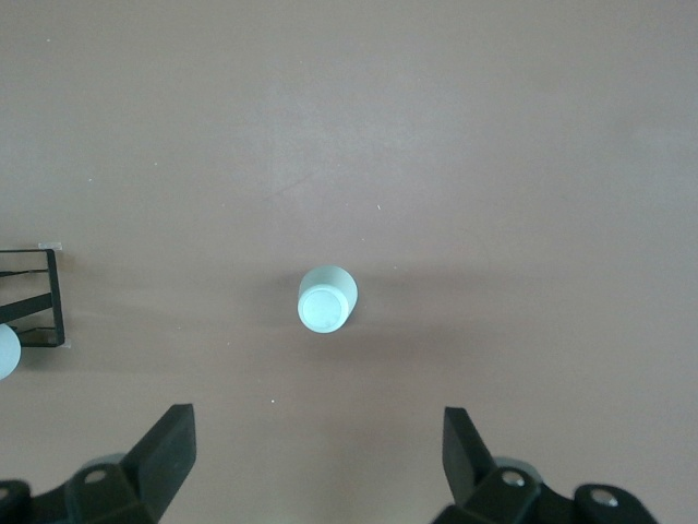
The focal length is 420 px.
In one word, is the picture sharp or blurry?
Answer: Sharp
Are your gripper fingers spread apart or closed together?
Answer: Spread apart
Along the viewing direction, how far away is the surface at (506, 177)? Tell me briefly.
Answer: Relative to the camera, the surface at (506, 177) sits at a depth of 52.4cm.
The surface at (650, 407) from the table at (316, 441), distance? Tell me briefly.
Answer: From the surface at (650, 407) to the table at (316, 441) it is 45.7cm.
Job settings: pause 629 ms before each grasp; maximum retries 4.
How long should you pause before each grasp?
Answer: 629 ms
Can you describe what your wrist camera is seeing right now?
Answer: I'm looking down at a plain, greyish-beige surface with a pale blue cup-like object near the middle. At the left edge there is part of a black frame with a round, pale blue shape beside it. My two dark gripper fingers show at the bottom corners.
